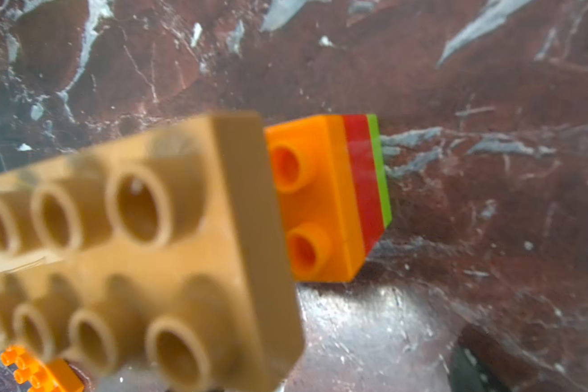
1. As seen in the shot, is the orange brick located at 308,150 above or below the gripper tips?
Above.
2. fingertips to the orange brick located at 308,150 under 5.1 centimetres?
No.
